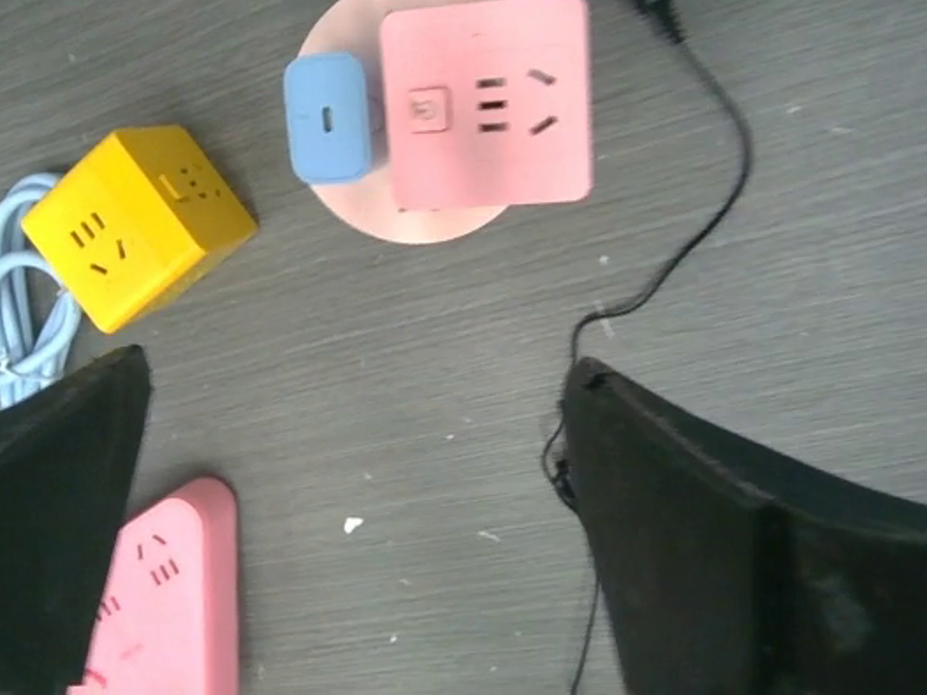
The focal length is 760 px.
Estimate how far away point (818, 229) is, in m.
0.286
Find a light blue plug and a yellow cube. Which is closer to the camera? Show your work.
Light blue plug: at (328, 106), depth ≈ 24.9 cm
Yellow cube: at (141, 220), depth ≈ 28.7 cm
Comparison: 24.9 < 28.7
Closer: light blue plug
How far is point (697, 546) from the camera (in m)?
0.090
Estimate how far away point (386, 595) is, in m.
0.367
